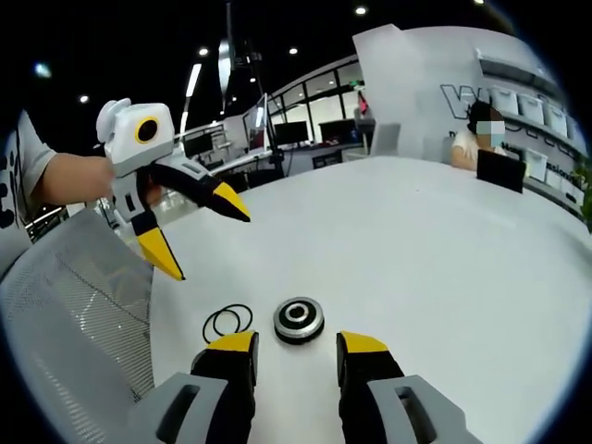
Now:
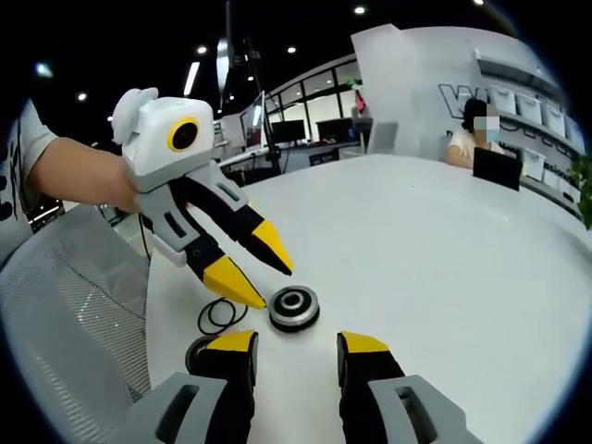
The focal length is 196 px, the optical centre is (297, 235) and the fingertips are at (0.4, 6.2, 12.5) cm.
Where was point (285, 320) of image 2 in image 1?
[290, 332]
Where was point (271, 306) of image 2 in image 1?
[276, 318]
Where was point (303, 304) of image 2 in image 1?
[308, 317]
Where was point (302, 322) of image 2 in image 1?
[306, 335]
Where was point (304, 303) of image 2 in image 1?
[309, 316]
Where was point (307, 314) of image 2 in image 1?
[312, 326]
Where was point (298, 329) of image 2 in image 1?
[303, 341]
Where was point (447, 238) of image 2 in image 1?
[451, 244]
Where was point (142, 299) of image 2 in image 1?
[145, 302]
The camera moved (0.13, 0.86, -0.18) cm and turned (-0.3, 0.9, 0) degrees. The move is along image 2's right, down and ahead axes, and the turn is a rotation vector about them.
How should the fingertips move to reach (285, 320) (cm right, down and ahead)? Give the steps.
Match in image 1: (290, 332)
Lens distortion: too large to triangulate
Depth ~ 14.1 cm
Right of the camera ~ -1.0 cm
Down from the camera ~ 6.6 cm
Offset = (right, down, depth) - fingertips = (-1.0, 6.6, 14.1) - (0.4, 6.2, 12.5) = (-1.4, 0.4, 1.6) cm
Between the fingers? no
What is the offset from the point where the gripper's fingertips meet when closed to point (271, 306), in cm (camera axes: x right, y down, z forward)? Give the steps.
Match in image 1: (276, 318)
Lens distortion: too large to triangulate
Depth ~ 15.4 cm
Right of the camera ~ -2.2 cm
Down from the camera ~ 5.9 cm
Offset = (right, down, depth) - fingertips = (-2.2, 5.9, 15.4) - (0.4, 6.2, 12.5) = (-2.6, -0.3, 2.9) cm
Between the fingers? no
